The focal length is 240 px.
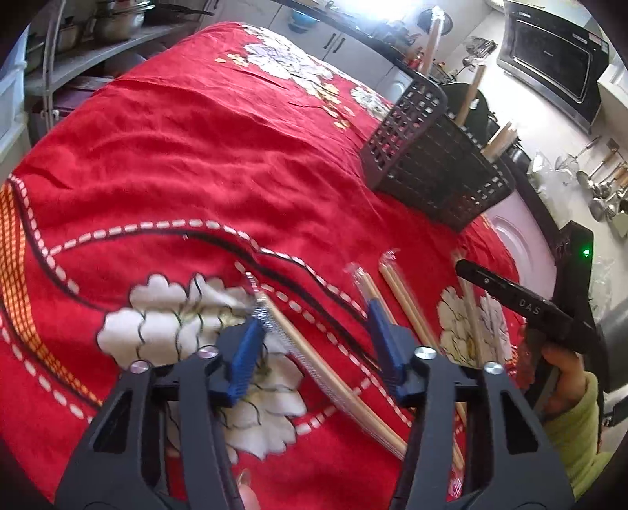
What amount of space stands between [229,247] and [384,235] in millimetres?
127

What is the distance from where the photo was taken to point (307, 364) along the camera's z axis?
10.2 centimetres

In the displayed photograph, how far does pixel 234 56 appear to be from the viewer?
0.25 m

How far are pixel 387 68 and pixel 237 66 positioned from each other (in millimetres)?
1501

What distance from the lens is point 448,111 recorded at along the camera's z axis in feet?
0.71

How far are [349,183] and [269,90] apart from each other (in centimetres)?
15.1

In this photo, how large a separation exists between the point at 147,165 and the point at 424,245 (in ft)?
0.79

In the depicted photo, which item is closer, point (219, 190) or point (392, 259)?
point (219, 190)

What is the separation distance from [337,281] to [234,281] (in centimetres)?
6.3

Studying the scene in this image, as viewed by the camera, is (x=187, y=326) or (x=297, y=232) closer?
(x=187, y=326)

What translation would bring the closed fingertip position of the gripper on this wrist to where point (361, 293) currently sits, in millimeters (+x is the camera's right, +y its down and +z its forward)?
(31, -7, 20)

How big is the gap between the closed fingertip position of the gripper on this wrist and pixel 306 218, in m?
0.06

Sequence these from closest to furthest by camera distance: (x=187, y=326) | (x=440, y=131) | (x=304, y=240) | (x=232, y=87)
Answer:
(x=187, y=326) < (x=304, y=240) < (x=440, y=131) < (x=232, y=87)

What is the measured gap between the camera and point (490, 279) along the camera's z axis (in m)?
0.18

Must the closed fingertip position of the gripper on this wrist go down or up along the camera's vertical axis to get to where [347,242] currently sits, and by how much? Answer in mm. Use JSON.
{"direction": "up", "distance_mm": 41}

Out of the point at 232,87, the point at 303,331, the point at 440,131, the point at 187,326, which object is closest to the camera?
the point at 187,326

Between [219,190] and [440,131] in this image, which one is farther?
[440,131]

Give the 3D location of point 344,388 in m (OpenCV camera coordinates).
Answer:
(0.015, 0.066, 0.101)

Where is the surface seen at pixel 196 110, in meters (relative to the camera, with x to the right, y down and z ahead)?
(-0.091, -0.109, 0.149)

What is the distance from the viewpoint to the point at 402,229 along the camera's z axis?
0.21m

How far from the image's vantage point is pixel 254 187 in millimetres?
144

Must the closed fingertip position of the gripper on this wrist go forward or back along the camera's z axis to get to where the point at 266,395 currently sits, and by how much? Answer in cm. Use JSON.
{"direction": "back", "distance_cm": 4.2}

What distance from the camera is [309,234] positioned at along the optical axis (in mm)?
152

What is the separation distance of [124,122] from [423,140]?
0.799 ft

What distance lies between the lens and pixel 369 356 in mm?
130

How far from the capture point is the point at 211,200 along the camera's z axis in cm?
12.4

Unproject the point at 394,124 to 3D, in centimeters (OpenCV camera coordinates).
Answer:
(8.1, -12.6, 20.9)
